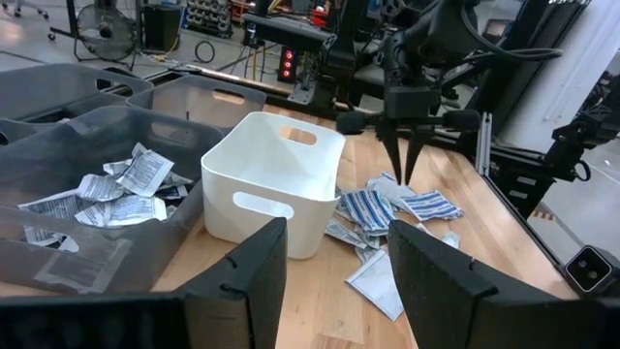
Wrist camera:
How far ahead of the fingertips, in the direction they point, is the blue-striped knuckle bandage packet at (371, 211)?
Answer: Approx. 0.278m.
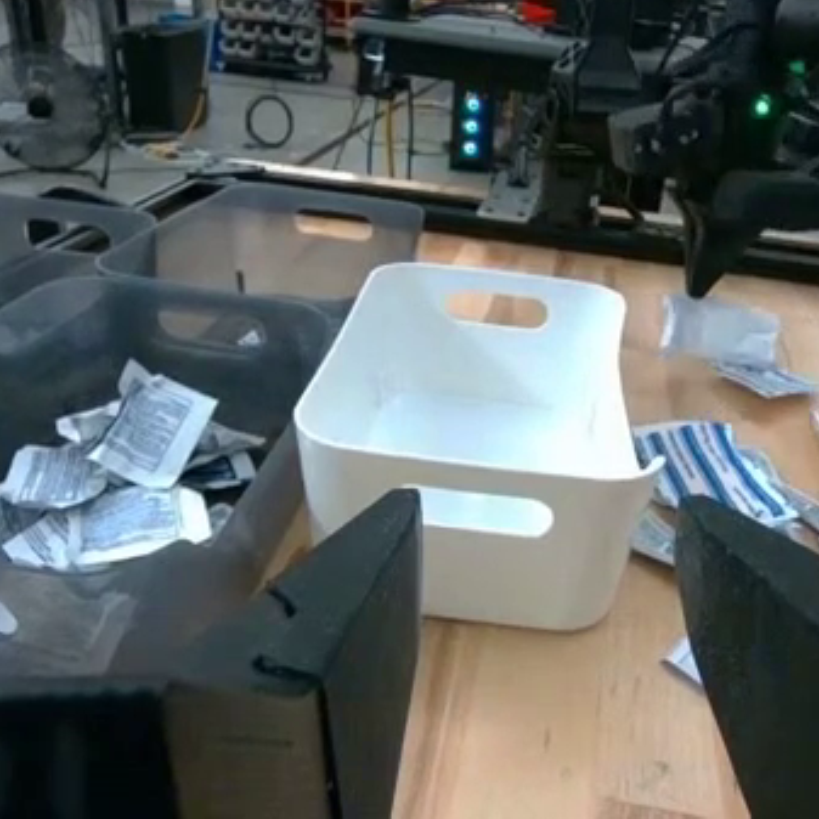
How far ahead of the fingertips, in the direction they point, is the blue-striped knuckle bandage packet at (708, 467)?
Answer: Approx. 0.277m.
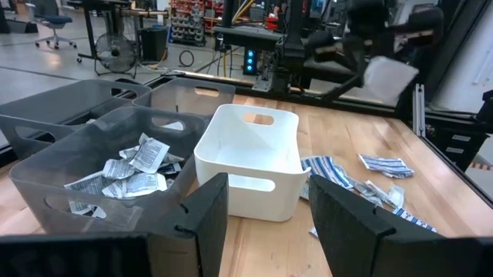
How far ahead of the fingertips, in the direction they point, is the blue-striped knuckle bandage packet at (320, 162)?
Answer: Approx. 0.291m.
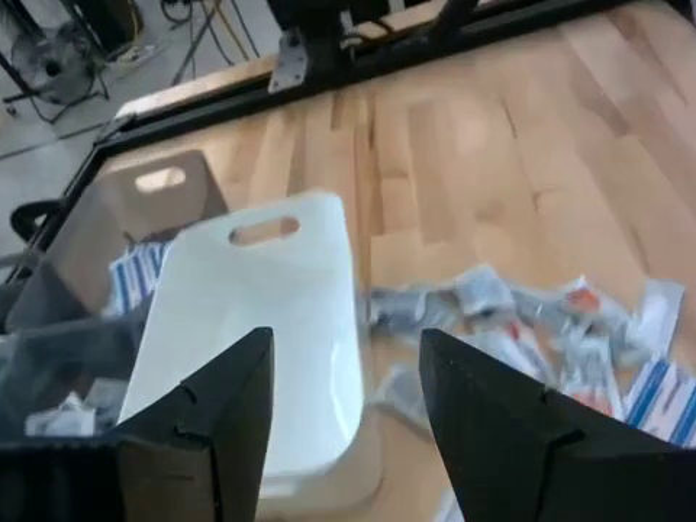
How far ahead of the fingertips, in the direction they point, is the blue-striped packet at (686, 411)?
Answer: Approx. 0.121m.
